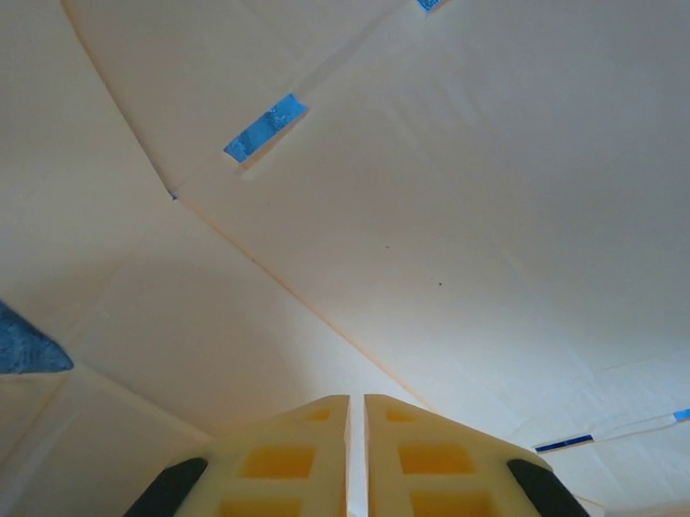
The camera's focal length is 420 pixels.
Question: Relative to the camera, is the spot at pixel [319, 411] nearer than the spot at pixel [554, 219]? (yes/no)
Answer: yes

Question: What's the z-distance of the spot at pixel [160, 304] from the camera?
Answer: 0.090 m

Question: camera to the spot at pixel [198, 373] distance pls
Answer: 0.094 m

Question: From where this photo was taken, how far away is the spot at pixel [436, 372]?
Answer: 0.138 m

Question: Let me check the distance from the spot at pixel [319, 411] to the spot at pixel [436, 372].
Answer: 0.067 m

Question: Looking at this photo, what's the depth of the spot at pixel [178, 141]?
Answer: 0.093 m

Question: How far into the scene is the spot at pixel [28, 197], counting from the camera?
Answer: 0.076 m

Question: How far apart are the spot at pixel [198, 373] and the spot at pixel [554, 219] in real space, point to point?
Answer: 0.104 m

